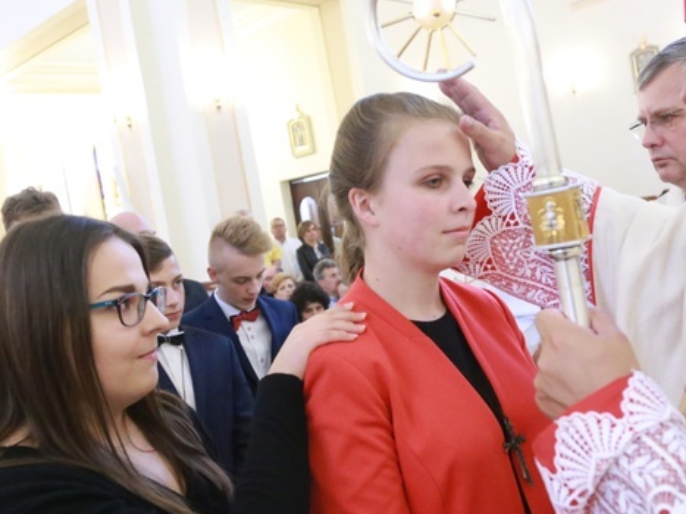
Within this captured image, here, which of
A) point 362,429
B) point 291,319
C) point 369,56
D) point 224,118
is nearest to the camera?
point 362,429

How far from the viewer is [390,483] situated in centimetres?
125

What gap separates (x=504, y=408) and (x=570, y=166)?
10687mm

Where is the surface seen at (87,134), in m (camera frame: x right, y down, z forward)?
(-5.24, -2.51, 15.25)

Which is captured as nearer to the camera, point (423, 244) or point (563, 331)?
point (563, 331)

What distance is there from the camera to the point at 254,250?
3.59m

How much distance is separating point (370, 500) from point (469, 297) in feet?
1.85

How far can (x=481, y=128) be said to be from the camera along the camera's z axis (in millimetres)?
1549

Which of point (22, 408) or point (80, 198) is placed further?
point (80, 198)

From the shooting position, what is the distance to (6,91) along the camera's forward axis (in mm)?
13612

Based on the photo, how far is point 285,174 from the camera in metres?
13.1

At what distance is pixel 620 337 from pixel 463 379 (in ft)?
1.45

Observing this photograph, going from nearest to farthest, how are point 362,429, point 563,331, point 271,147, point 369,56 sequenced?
point 563,331, point 362,429, point 369,56, point 271,147

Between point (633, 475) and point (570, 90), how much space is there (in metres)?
11.3

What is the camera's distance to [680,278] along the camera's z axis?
1416 mm

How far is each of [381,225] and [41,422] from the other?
731 mm

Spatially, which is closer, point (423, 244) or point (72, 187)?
point (423, 244)

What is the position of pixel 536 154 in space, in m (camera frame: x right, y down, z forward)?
(0.26, -0.14, 0.98)

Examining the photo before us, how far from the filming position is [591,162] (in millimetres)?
11304

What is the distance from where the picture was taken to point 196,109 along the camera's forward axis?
25.6ft

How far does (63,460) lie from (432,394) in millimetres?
646

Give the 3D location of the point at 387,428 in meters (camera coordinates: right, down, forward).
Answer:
(0.08, 0.30, 1.29)

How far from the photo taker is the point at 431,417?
4.29 ft
